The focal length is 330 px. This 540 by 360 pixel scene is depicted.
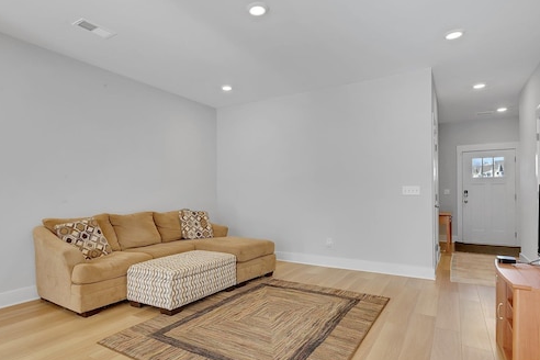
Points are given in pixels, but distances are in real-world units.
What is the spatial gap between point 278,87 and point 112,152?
2.53m

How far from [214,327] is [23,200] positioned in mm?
2363

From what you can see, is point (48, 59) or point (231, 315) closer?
point (231, 315)

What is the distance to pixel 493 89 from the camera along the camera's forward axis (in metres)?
5.41

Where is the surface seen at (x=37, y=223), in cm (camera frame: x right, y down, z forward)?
(-247, 46, 328)

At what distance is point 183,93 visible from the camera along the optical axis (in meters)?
5.16

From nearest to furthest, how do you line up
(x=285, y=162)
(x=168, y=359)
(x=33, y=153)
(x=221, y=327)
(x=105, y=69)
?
1. (x=168, y=359)
2. (x=221, y=327)
3. (x=33, y=153)
4. (x=105, y=69)
5. (x=285, y=162)

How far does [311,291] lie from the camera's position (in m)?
3.68

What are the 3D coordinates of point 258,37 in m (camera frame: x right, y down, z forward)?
(-0.13, -1.42, 3.33)

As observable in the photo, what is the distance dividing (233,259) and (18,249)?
2.21m

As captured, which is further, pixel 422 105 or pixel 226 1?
pixel 422 105

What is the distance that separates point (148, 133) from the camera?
15.3 ft

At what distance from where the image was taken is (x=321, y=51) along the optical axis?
3710mm

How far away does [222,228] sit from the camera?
16.3ft

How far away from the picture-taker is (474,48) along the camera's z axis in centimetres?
381

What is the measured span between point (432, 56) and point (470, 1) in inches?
45.6

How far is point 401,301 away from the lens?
3.44m

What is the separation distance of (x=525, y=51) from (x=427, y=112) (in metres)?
1.09

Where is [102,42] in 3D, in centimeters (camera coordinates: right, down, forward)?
(-173, -142, 329)

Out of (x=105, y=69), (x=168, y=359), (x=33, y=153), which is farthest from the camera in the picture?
(x=105, y=69)

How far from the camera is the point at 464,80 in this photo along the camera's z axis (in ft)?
16.1

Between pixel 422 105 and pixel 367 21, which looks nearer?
pixel 367 21

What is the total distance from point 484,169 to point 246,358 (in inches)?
281
